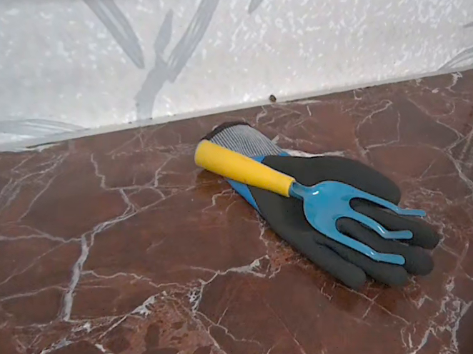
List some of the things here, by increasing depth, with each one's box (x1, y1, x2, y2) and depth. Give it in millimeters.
black gardening glove: [204, 123, 439, 288]; 422 mm
blue garden hand fork: [195, 141, 425, 265]; 423 mm

